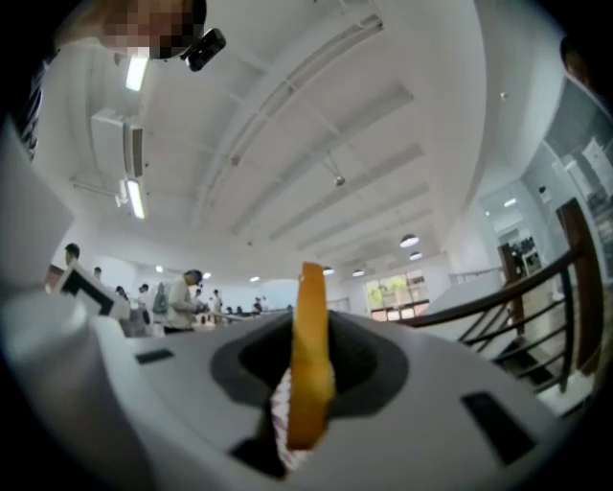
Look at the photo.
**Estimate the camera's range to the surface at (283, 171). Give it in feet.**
9.1 feet

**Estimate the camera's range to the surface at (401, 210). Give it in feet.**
13.8 feet

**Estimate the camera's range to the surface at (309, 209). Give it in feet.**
13.8 feet

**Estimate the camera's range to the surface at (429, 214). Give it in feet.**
13.7 feet

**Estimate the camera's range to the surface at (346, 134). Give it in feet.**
6.7 feet

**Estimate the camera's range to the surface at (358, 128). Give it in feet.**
6.2 feet

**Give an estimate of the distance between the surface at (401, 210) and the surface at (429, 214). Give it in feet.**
3.9 feet

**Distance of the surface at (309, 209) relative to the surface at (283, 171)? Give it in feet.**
5.3 feet

